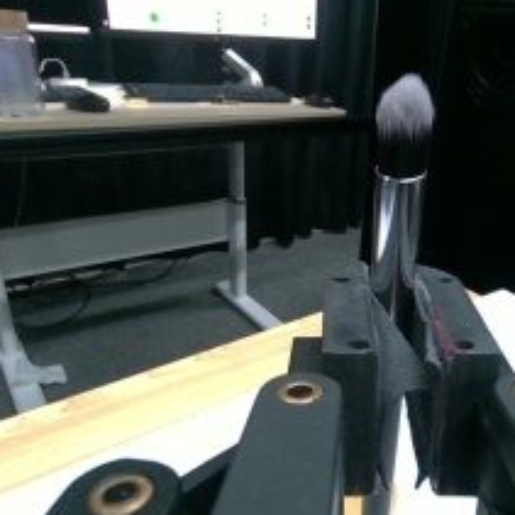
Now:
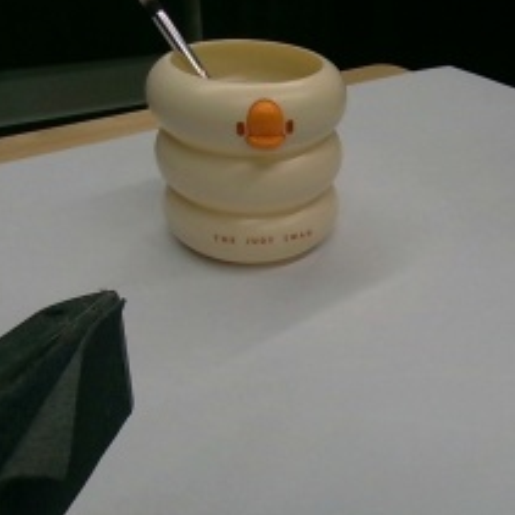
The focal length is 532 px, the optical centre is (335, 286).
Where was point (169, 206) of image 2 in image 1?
out of view
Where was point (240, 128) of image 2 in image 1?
out of view
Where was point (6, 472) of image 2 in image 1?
on the gripper
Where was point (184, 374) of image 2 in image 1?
out of view
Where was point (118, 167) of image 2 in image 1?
hidden
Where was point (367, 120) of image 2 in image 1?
hidden
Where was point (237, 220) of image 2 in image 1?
out of view
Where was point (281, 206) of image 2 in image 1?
out of view
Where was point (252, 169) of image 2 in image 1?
out of view
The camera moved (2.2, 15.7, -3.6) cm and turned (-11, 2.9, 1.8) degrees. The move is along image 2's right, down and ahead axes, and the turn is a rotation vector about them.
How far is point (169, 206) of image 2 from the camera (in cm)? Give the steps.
In image 1: out of view, so can't triangulate
Depth by eye ≈ 29.4 cm
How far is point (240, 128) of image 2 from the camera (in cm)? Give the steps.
In image 1: out of view, so can't triangulate
Depth by eye ≈ 24.1 cm
